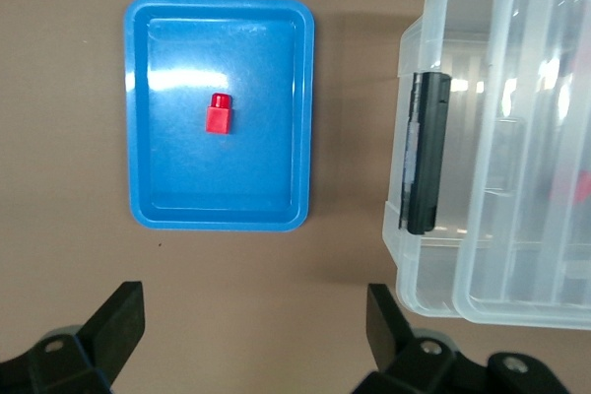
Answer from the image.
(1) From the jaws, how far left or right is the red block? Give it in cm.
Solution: left by 7.3 cm
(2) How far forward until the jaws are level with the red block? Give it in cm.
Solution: 38.4 cm
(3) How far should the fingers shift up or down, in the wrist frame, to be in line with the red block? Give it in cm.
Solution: up by 9.7 cm
